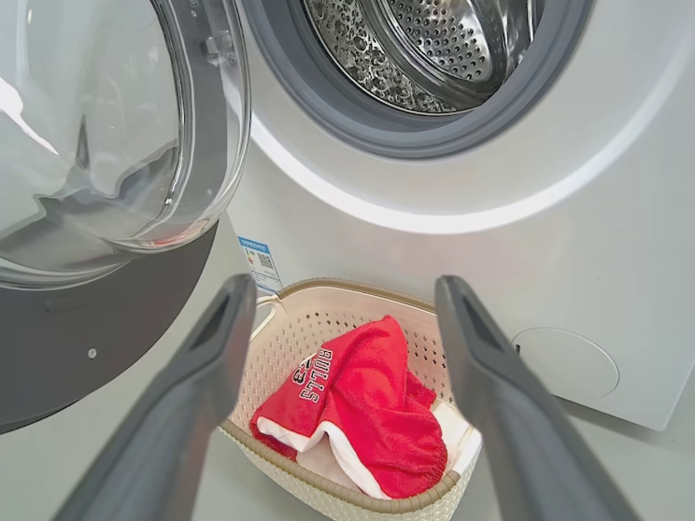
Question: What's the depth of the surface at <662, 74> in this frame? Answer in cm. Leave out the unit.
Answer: 29.0

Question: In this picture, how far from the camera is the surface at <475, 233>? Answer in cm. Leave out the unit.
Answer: 43.7

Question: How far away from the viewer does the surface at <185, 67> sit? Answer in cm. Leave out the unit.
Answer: 29.3

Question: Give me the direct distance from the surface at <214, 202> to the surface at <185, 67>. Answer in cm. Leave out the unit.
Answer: 9.1

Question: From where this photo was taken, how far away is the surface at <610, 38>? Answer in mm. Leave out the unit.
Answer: 297

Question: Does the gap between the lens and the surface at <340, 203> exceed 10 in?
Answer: yes

